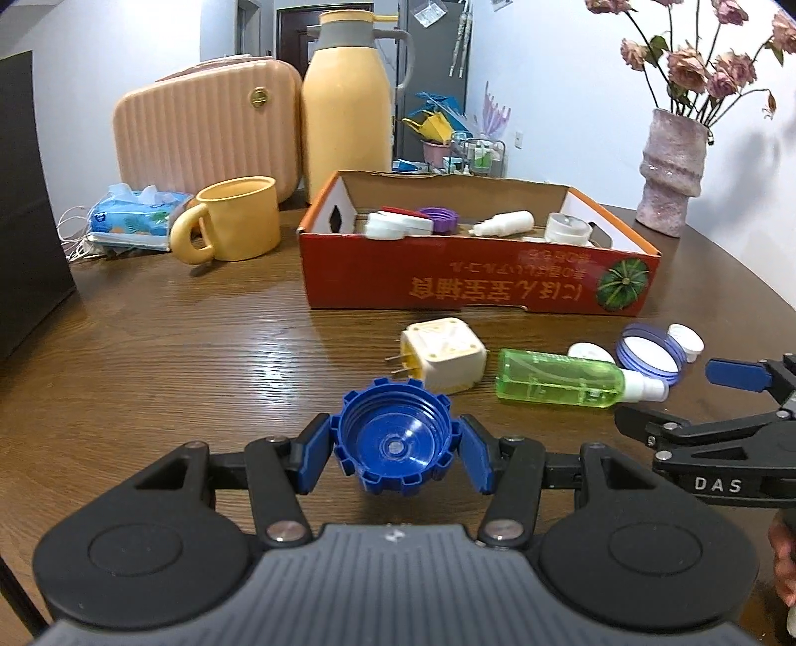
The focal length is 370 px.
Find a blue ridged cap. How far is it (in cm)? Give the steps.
Position in the image: (396, 434)
Endpoints: (340, 462), (449, 410)
Apparent size = √((449 − 340)² + (462 − 410)²) = 121 px
Physical size ≈ 4.8 cm
Depth = focal length × physical size / apparent size = 370 × 4.8 / 121 = 14.7 cm
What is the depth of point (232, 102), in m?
0.409
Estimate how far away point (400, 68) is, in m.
2.408
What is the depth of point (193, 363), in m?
0.252
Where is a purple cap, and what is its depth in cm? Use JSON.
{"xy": [443, 218], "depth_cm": 44.2}
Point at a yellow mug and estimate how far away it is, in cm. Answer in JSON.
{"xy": [236, 214], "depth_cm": 35.5}
